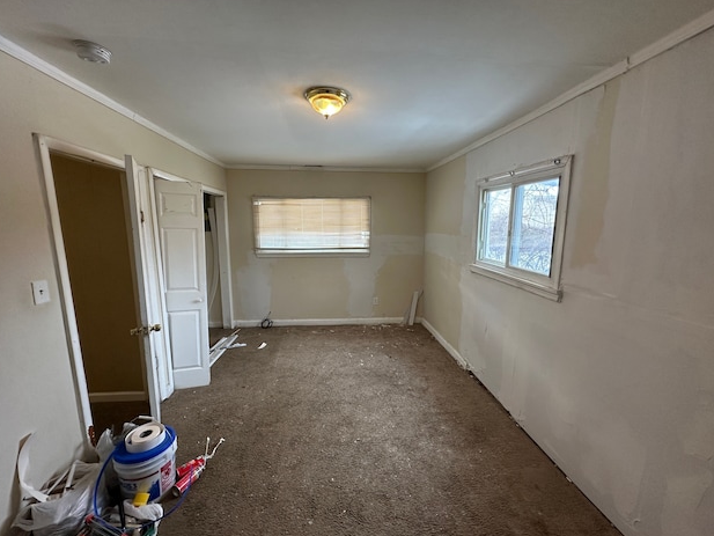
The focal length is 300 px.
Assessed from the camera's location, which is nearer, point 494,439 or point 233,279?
point 494,439

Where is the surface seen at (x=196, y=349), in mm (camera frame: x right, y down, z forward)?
(-1583, 793, 2919)

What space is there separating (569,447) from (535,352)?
23.4 inches

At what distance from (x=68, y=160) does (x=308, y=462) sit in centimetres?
289

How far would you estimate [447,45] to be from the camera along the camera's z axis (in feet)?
4.46

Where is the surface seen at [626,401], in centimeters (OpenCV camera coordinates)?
(137, 68, 155)

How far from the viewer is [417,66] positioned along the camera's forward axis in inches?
60.9

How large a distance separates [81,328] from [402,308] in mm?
3821

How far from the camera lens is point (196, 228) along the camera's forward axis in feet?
9.06

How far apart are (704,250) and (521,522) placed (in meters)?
1.58

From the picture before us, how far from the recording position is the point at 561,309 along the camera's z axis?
196 cm

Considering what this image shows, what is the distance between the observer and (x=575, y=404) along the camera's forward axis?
1865mm

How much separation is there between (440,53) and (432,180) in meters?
2.99

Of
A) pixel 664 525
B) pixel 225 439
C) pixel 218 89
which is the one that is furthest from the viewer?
pixel 225 439

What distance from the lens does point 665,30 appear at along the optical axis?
125 cm

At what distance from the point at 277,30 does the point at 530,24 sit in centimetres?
104

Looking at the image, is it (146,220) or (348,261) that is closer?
(146,220)

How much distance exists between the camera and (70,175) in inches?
90.5

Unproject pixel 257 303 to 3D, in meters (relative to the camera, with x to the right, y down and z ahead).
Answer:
(-1.54, 0.55, 4.58)

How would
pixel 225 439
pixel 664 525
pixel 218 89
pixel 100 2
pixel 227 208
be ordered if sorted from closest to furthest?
1. pixel 100 2
2. pixel 664 525
3. pixel 218 89
4. pixel 225 439
5. pixel 227 208

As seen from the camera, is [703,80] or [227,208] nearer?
[703,80]

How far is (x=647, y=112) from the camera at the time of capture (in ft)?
4.68

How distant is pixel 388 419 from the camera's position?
97.2 inches
